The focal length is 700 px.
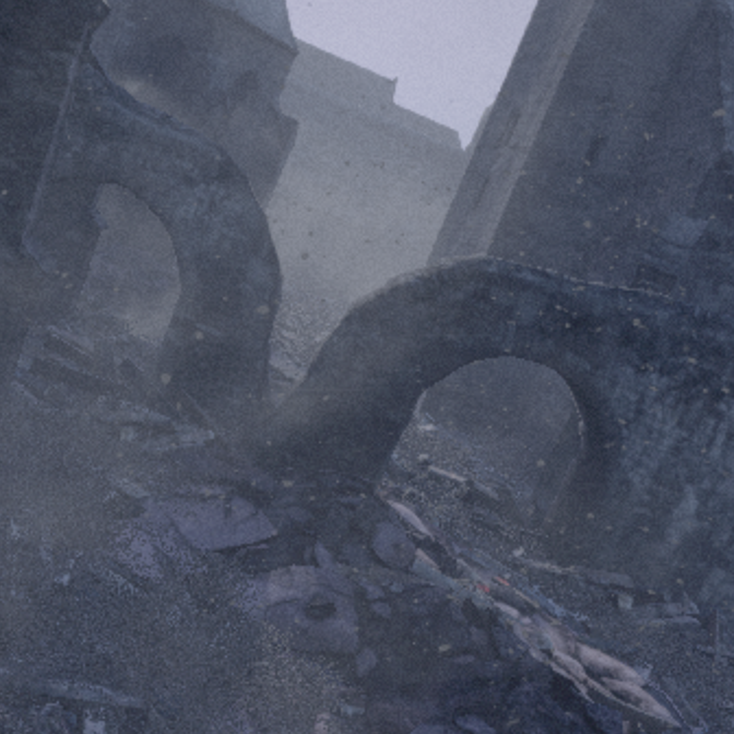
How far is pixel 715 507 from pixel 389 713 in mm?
6666

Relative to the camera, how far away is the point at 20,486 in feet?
24.0

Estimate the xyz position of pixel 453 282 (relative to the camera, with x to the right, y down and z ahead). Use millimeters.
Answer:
(1109, -1159, 9281)

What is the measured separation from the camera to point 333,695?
6.29 meters

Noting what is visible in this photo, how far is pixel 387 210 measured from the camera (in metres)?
36.4

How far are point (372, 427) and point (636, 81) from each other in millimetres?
10695

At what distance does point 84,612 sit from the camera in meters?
5.58

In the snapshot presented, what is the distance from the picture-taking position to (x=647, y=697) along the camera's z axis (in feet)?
28.0

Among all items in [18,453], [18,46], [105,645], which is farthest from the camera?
[18,453]

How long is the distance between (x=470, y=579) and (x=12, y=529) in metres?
5.80

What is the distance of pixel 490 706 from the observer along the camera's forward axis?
6377 millimetres

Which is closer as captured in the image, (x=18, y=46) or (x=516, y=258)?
(x=18, y=46)

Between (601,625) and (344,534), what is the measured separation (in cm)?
384

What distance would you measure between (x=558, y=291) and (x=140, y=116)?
6.24 meters

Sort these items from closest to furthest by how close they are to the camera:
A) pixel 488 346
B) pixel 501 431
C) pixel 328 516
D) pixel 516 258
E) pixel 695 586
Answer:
pixel 328 516
pixel 488 346
pixel 695 586
pixel 516 258
pixel 501 431

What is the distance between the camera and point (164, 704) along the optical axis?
17.2ft

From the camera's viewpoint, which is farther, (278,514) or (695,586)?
(695,586)

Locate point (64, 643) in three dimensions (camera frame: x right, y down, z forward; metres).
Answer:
(-2.24, 1.99, 5.27)

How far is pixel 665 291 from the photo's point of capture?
13.0 m

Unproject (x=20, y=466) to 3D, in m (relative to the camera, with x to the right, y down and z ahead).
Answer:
(-3.53, 0.98, 7.01)

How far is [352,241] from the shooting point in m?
35.3

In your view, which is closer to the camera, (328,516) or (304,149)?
(328,516)

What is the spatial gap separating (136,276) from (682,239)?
38.1 feet
